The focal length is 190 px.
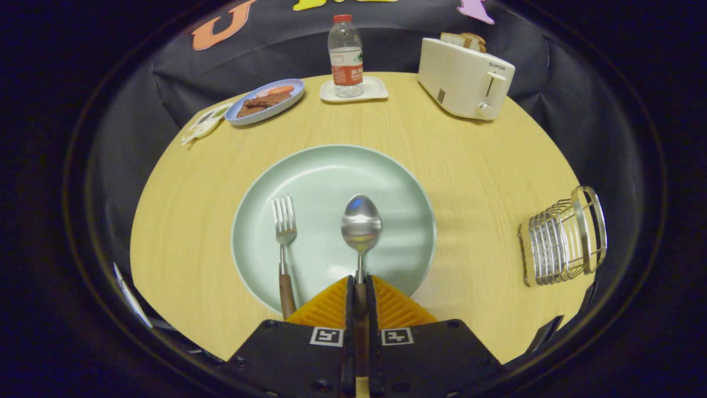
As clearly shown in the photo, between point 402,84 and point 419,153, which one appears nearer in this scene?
point 419,153

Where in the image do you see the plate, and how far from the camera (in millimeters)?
(335, 167), 222 millimeters

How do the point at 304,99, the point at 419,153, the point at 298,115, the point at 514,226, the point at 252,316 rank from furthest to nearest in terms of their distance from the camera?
1. the point at 304,99
2. the point at 298,115
3. the point at 419,153
4. the point at 514,226
5. the point at 252,316

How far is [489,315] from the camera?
0.114 metres

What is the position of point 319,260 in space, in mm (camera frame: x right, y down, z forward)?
(-33, 68, 169)

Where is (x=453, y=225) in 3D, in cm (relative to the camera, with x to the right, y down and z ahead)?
(10.7, 3.3, 17.9)

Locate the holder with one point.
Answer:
(565, 237)

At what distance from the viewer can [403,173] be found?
0.192 metres

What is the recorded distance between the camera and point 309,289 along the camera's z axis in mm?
153

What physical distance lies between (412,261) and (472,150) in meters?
0.218

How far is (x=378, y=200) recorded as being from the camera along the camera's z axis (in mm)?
198

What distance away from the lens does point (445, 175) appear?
21.6 cm

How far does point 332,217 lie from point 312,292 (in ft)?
0.294

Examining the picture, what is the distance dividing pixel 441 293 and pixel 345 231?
4.60 inches

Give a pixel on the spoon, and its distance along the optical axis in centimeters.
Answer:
[360,225], 16.7 centimeters

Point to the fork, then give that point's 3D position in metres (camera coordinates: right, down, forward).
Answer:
(285,242), at (-0.069, 0.050, 0.174)

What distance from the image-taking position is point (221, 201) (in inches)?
8.70

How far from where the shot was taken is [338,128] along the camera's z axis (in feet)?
0.932

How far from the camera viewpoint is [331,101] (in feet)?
1.070

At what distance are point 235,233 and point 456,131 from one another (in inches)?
14.23

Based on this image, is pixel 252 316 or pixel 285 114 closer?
pixel 252 316
